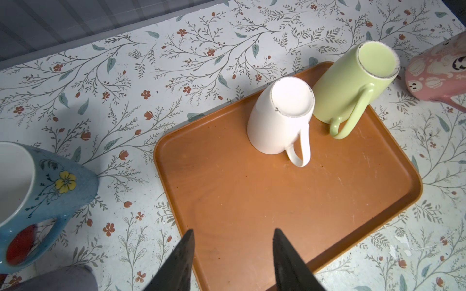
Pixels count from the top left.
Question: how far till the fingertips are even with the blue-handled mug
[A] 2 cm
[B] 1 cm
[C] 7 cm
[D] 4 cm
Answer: [C] 7 cm

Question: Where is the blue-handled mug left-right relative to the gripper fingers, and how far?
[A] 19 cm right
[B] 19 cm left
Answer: [B] 19 cm left

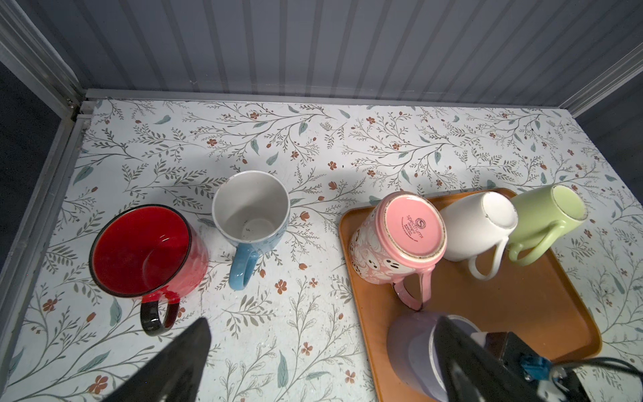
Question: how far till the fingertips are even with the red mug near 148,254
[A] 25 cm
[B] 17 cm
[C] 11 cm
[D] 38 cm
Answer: [B] 17 cm

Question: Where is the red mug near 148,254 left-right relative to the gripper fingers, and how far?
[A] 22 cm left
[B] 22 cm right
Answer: [A] 22 cm left

